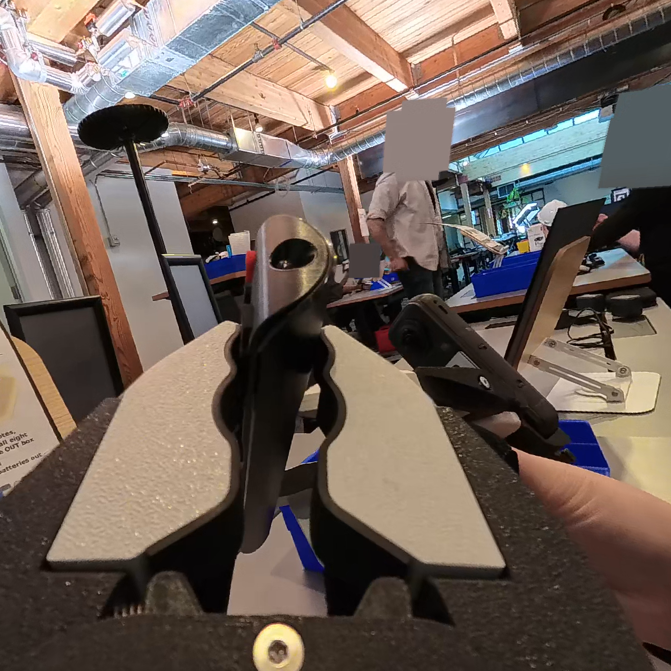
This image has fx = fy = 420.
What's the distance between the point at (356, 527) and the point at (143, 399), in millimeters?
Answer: 53 millimeters
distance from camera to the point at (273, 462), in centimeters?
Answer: 12.9 centimeters
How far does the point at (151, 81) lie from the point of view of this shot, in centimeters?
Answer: 292.7 centimeters
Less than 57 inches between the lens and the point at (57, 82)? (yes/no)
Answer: no
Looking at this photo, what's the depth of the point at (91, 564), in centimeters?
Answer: 5.6 centimeters
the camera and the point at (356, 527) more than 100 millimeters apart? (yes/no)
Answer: no
